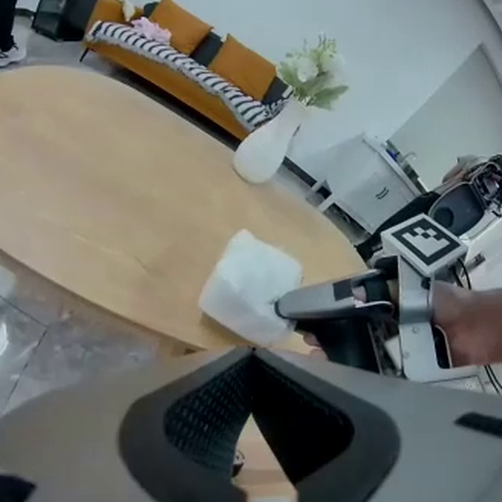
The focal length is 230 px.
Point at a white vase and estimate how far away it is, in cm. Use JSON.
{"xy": [259, 158], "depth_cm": 47.8}
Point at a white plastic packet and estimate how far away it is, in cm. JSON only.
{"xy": [253, 274], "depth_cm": 23.5}
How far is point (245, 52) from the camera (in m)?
1.597
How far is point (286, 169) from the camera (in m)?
2.357
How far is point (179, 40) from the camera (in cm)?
147.1
